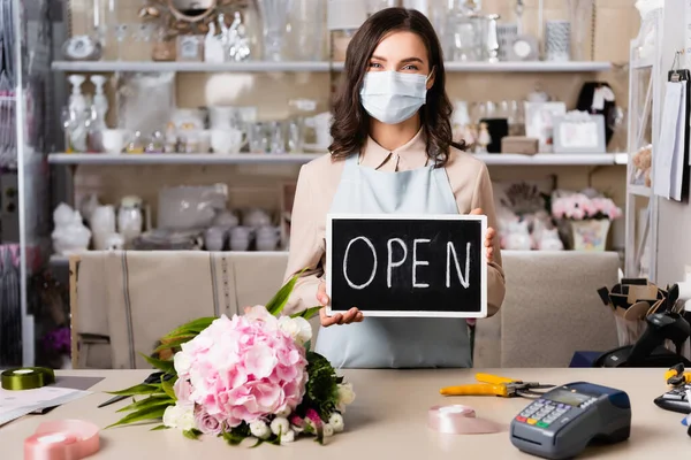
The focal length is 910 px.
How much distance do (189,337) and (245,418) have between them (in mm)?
232

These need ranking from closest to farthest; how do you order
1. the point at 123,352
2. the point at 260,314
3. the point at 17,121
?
the point at 260,314 → the point at 123,352 → the point at 17,121

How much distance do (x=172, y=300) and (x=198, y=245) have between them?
1.54m

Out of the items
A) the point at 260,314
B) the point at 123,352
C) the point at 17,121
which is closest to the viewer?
the point at 260,314

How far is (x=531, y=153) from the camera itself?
4223mm

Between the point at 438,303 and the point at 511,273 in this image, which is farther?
the point at 511,273

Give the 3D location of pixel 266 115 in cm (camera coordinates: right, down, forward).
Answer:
(-39, -57, 454)

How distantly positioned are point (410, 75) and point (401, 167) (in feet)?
0.67

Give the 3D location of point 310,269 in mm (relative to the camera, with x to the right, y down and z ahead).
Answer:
(-78, 88, 2025)

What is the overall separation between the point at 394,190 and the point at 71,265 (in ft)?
4.14

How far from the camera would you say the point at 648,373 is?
1863 millimetres

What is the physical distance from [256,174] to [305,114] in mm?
389

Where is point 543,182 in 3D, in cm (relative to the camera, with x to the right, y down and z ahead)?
(98, -24, 455)

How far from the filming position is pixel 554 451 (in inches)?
51.5

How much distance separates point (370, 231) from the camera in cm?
170

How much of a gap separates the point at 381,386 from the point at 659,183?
178cm

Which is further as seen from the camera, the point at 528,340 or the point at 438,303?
the point at 528,340

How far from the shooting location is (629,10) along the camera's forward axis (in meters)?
4.47

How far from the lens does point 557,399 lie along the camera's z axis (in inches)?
55.0

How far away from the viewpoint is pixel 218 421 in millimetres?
1425

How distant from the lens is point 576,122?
4.27 meters

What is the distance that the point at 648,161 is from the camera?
11.1 ft
